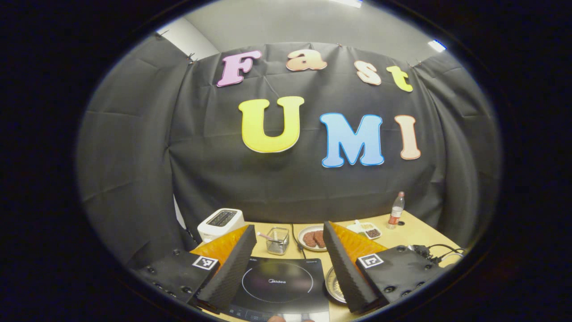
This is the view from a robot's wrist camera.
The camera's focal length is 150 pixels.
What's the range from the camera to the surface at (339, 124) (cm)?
Looks like 68.3 cm.
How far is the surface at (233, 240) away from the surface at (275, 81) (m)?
Straight line: 0.858 m.
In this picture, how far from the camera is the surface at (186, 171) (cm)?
I'd estimate 77.5 cm.
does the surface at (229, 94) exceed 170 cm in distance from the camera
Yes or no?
no
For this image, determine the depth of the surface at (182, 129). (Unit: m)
0.750 m or so.
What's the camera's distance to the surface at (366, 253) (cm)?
About 7.2 cm from the camera.
